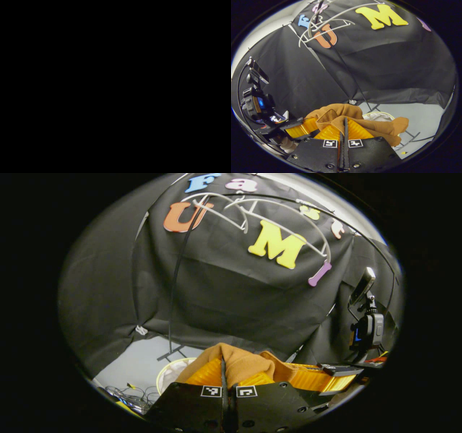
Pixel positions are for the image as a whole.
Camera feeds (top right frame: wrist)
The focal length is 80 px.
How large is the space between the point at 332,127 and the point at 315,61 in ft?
2.97

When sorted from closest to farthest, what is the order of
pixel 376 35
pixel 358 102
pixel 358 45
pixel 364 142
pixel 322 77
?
pixel 364 142 < pixel 376 35 < pixel 358 45 < pixel 322 77 < pixel 358 102

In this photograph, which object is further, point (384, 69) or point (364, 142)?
point (384, 69)

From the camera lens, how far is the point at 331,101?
1.11 m

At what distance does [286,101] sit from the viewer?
0.86m

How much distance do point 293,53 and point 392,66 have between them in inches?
43.68

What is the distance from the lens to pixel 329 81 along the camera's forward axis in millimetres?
1001

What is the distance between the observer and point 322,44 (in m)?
0.73

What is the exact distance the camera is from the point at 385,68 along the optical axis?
2.213 feet

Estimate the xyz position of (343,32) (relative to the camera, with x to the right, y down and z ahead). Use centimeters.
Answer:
(-1.7, -55.7, 53.8)

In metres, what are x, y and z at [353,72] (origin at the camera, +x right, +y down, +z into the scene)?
(0.086, -0.179, 0.883)

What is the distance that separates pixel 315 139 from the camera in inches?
2.46

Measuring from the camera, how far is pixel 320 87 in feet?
3.26

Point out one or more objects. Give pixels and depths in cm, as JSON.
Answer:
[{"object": "hamper", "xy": [378, 117], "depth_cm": 51.4}]

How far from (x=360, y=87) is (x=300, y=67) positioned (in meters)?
0.85

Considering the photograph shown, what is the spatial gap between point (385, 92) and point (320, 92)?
0.90m

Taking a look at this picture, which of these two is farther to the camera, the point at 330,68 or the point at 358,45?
the point at 330,68

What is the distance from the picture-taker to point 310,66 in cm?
83.0
